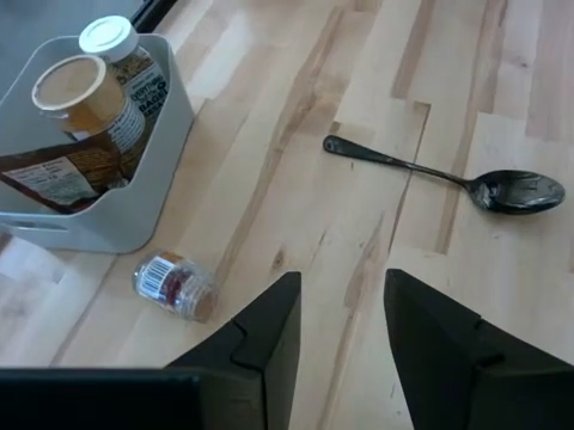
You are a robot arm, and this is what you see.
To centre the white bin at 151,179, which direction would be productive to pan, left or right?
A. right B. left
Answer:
B. left
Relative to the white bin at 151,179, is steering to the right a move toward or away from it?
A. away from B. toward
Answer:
A. away from
